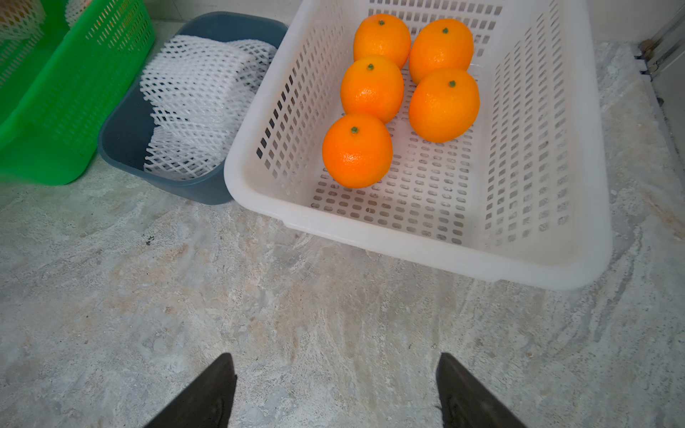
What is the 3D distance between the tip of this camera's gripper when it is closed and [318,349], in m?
0.15

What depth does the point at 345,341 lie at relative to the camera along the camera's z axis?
0.24 m

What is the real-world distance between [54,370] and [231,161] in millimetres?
284

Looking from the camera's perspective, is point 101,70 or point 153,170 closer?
point 153,170

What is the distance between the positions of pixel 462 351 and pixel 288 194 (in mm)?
223

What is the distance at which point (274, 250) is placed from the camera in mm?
274

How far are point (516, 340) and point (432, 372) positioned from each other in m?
0.09

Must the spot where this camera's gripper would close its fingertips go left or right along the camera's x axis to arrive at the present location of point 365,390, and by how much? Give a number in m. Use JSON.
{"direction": "right", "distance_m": 0.031}

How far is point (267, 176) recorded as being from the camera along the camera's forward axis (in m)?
0.22

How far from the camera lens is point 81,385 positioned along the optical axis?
9.42 inches

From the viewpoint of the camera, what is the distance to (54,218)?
0.31 metres

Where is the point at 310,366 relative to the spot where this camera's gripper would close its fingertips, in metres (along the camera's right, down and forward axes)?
(-0.021, 0.074, 0.136)

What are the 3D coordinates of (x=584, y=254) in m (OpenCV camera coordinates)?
(0.158, 0.016, 0.150)

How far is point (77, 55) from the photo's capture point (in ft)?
0.96

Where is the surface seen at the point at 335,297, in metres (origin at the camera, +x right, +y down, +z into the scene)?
(0.004, 0.069, 0.252)

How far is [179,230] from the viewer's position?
0.959 feet

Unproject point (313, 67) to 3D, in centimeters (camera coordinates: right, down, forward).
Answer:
(-2.1, -16.6, 26.9)

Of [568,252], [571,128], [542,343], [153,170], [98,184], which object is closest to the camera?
[568,252]

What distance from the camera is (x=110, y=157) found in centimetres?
25.6

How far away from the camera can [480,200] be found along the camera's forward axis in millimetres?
266

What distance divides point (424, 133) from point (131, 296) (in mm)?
376

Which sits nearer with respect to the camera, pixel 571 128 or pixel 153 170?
pixel 571 128

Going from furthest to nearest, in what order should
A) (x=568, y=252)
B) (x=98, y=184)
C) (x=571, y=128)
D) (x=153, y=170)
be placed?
1. (x=98, y=184)
2. (x=153, y=170)
3. (x=571, y=128)
4. (x=568, y=252)

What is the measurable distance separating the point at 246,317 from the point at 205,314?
0.04 meters

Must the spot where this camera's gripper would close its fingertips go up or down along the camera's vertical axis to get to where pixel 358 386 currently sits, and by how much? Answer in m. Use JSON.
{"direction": "down", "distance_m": 0.087}

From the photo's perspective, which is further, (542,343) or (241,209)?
(241,209)

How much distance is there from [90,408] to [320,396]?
0.22 meters
